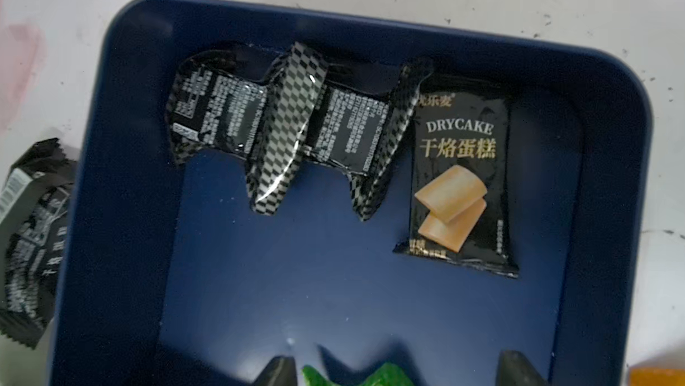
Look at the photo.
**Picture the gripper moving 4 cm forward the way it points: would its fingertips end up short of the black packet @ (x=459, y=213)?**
yes

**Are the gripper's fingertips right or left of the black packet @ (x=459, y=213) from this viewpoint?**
left

